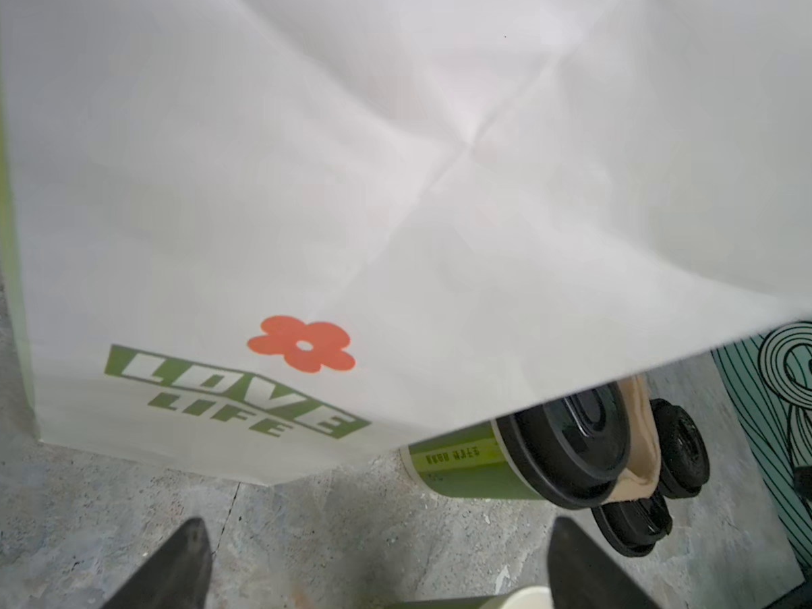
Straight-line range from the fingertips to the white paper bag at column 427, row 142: 7.6 cm.
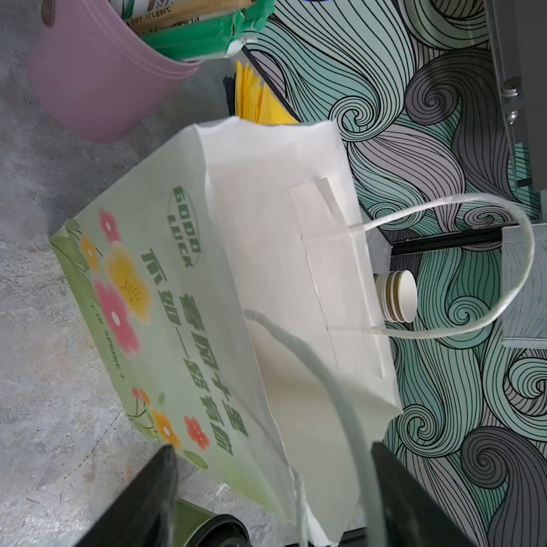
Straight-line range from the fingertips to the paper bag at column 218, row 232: 7.9 cm.
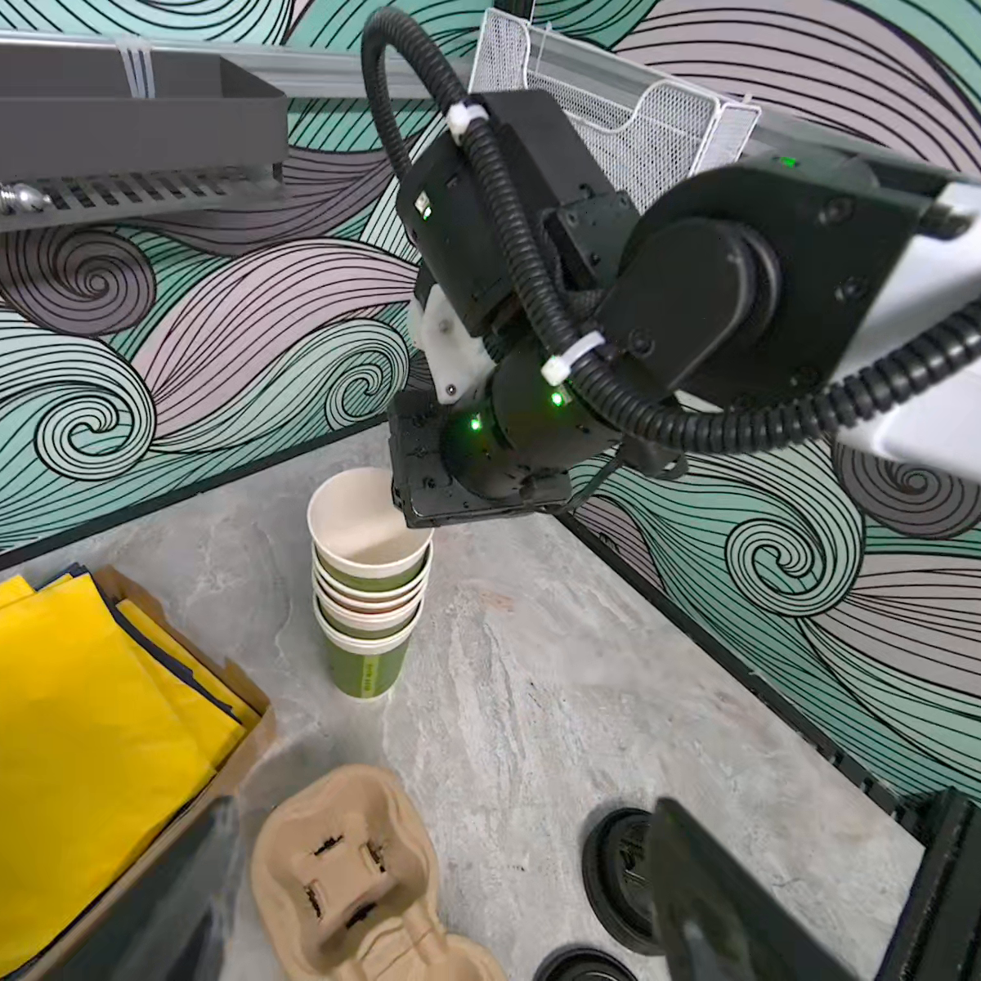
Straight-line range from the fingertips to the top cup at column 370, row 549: 28.1 cm.
